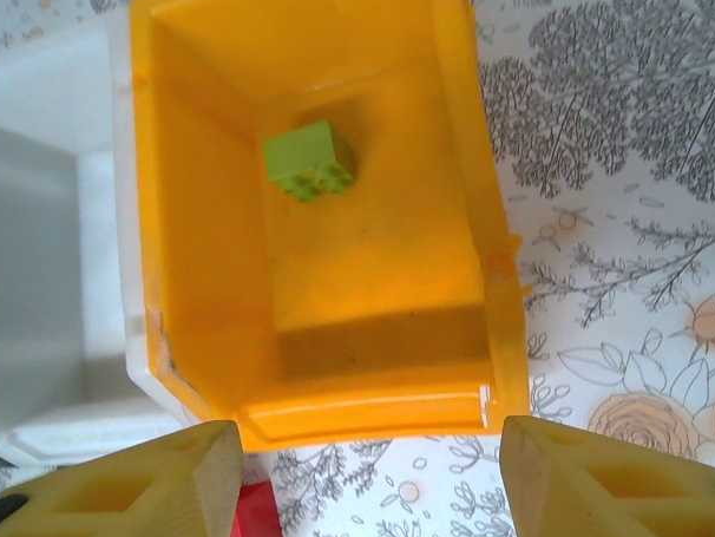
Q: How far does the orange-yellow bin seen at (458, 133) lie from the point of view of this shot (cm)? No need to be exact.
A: Its depth is about 14 cm.
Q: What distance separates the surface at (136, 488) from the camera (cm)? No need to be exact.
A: Somewhere near 7 cm.
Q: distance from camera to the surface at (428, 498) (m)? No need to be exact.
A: It's roughly 0.20 m from the lens.
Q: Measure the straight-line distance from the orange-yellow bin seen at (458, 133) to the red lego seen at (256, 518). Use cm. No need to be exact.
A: Roughly 18 cm in a straight line.
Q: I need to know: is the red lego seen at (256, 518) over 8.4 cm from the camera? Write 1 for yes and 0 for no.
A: 1
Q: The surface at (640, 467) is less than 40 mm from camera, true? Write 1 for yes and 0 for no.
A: 0
